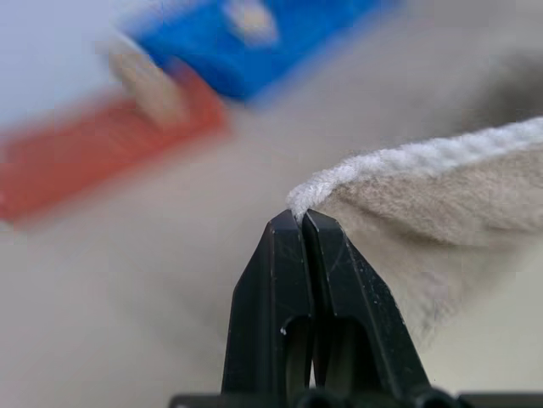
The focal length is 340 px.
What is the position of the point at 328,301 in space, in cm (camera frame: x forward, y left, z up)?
(6.2, -1.1, -1.8)

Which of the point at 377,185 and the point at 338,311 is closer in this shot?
the point at 338,311

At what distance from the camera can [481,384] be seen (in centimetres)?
16.2

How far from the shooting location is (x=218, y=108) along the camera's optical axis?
1.172 feet

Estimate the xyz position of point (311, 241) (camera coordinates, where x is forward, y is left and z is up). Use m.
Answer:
(0.077, -0.009, -0.008)

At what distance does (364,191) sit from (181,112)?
298 mm

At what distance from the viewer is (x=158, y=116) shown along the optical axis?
34.7cm

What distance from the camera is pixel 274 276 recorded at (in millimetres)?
65

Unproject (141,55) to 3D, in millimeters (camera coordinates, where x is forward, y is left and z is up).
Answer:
(386, 151, 174)

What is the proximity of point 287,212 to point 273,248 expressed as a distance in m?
0.023

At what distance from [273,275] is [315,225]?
0.065ft

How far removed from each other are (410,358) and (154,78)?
0.360m

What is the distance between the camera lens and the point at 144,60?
0.379m

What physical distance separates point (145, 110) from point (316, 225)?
0.333 metres

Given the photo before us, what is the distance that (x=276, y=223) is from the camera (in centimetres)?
8.1

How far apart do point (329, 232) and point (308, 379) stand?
0.101 feet

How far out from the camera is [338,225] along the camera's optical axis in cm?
8.1

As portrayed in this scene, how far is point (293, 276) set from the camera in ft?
0.214

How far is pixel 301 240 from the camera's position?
0.245 feet
